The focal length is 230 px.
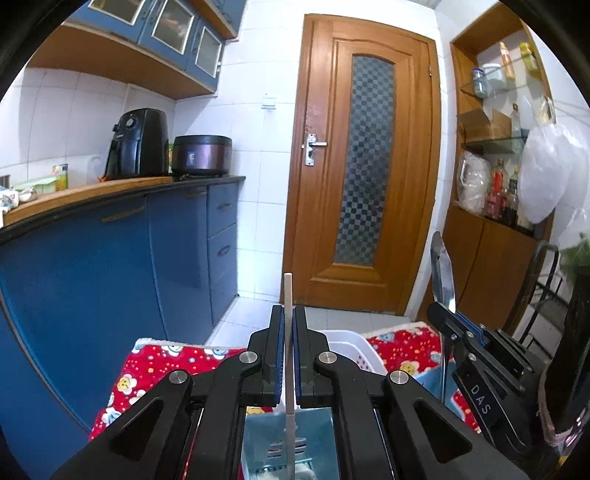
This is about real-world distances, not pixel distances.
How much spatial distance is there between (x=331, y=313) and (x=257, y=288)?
0.510 meters

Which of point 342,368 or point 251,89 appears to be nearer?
point 342,368

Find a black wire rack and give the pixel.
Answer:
(542, 281)

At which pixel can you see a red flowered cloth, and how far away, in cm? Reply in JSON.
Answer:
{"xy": [155, 369], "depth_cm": 26.4}

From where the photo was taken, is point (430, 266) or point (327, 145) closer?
point (327, 145)

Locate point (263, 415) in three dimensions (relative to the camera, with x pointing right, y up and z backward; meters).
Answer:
(-0.017, -0.103, -0.118)

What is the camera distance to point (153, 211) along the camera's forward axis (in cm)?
56.6

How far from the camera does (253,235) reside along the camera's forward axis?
1364 mm

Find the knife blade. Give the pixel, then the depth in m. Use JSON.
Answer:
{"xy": [443, 273], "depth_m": 0.161}

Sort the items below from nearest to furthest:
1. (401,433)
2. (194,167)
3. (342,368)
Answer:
(401,433) → (342,368) → (194,167)

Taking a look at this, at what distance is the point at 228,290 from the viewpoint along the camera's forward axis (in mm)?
1319

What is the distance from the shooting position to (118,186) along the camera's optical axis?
0.390 metres

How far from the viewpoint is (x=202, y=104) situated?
1.113 metres

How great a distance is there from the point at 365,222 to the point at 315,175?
391mm

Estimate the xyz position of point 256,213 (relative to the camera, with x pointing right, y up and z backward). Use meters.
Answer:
(-0.200, 0.231, -1.316)

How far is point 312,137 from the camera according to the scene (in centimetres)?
110.8

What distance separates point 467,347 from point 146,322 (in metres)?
0.739

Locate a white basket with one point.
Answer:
(347,351)

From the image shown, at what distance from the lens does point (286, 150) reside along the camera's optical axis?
3.854 feet

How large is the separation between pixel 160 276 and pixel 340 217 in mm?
966

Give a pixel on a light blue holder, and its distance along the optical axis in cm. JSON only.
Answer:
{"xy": [319, 432], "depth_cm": 13.5}

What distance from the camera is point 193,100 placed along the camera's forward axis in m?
1.104

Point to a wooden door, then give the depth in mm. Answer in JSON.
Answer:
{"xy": [369, 166], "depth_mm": 1139}
